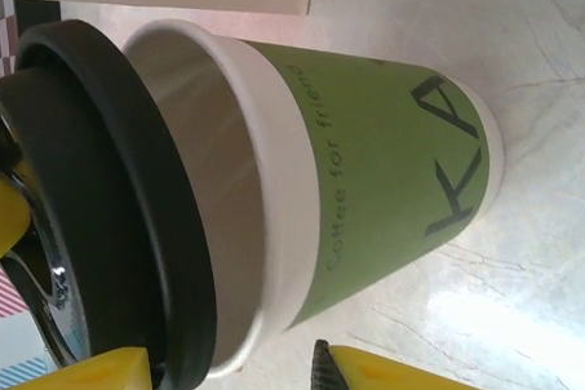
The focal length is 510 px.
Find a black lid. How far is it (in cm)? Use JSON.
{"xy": [109, 269], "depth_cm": 8.6}
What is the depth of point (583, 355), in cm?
15.3
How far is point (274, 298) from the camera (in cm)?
9.8
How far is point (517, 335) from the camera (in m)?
0.169
